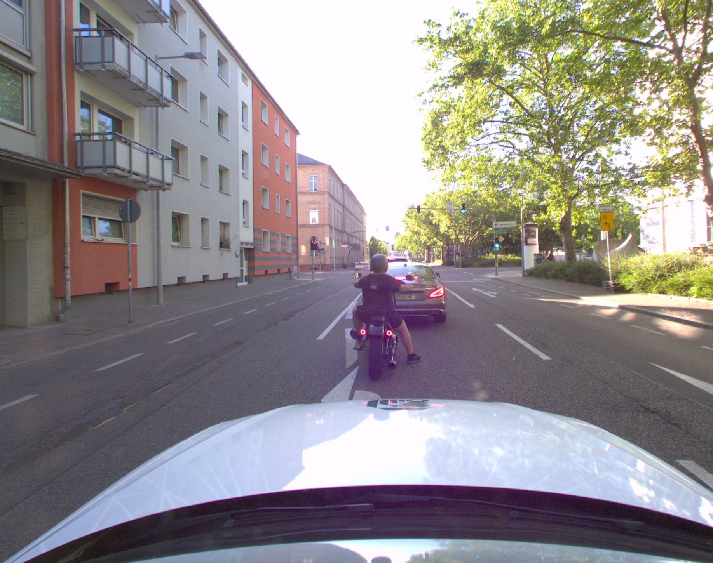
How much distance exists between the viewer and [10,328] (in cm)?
955

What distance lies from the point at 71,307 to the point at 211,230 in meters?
7.62

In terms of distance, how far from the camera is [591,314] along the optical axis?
31.3ft

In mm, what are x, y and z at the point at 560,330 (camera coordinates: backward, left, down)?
(-7578, -4295, 1005)

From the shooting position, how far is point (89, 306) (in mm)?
11477

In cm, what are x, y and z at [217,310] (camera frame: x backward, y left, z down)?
(-1344, 465, 91)

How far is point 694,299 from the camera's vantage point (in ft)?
33.8

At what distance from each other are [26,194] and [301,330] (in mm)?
7308

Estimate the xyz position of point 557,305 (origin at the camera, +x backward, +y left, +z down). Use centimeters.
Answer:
(-1123, -629, 74)

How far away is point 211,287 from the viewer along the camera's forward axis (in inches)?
715

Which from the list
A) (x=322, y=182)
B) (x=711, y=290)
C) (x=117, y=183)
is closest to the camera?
(x=711, y=290)

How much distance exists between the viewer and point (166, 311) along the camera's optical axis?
12.6 meters

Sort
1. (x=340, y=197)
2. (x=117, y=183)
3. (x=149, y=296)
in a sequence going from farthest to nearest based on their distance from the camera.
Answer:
(x=340, y=197) → (x=149, y=296) → (x=117, y=183)

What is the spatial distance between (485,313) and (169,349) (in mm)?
7375

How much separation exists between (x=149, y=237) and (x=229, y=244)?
6.12 meters

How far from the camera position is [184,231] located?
1607 centimetres

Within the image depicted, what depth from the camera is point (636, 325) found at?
7.80m

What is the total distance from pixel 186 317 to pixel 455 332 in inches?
318

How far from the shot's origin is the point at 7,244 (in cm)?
974

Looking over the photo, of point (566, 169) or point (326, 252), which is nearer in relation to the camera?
point (566, 169)

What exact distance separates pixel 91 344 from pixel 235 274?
1207cm

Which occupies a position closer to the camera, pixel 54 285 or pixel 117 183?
pixel 54 285

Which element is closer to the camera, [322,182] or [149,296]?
[149,296]
